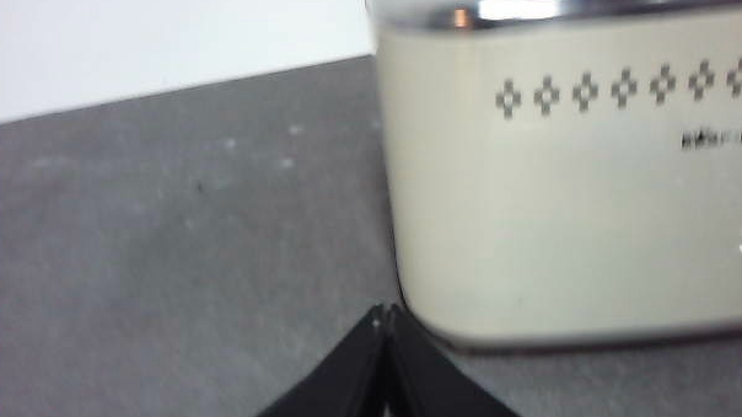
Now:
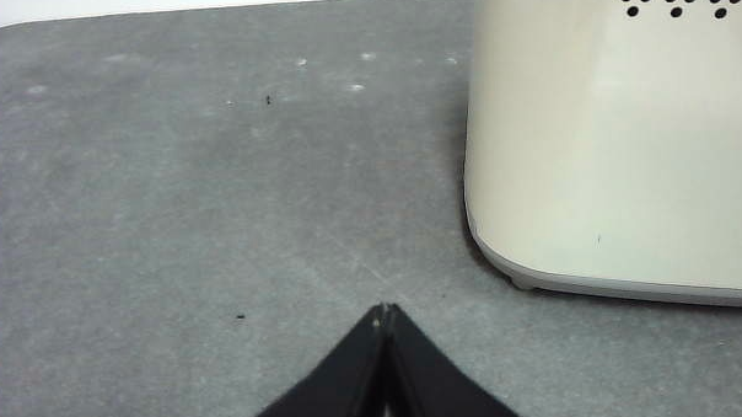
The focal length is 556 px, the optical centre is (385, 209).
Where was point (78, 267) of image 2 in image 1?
[16, 395]
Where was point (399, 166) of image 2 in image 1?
[335, 240]
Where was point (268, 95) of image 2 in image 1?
[199, 182]
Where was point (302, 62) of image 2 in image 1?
[231, 143]
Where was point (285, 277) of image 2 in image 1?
[231, 374]
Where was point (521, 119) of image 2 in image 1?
[430, 203]
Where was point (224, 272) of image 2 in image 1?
[168, 378]
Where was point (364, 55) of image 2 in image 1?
[291, 129]
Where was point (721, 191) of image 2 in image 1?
[617, 245]
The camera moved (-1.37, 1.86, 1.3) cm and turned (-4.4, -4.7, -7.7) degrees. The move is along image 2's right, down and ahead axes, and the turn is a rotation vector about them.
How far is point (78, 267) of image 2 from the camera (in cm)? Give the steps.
Match in image 1: (16, 395)
Lens distortion: small
Without the rotation = (16, 395) rotated by (4.4, 4.7, 7.7) degrees = (67, 297)
Disparity in y = 297 - 267 = 30 px
Pixels from centre = 297 - 209 = 88 px
Depth = (focal length * move down - pixels from centre * move ahead) / disparity = (556 * 1.86 - 88 * 1.3) / 30 = (1034.16 - 114.4) / 30 = 919.76 / 30 = 30.7 cm
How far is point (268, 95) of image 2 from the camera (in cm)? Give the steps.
Match in image 1: (199, 182)
Lens distortion: small
Without the rotation = (199, 182) rotated by (4.4, 4.7, 7.7) degrees = (255, 119)
Disparity in y = 119 - 95 = 24 px
Pixels from centre = 119 - 209 = -90 px
Depth = (focal length * move down - pixels from centre * move ahead) / disparity = (556 * 1.86 - (-90) * 1.3) / 24 = (1034.16 - (-117)) / 24 = 1151.16 / 24 = 48.0 cm
